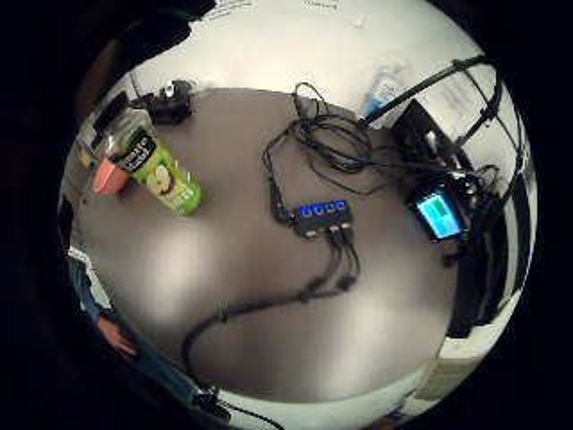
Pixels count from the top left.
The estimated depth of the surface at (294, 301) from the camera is 170 mm.
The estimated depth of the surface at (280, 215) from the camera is 206 mm.
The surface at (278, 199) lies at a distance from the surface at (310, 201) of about 56 mm.
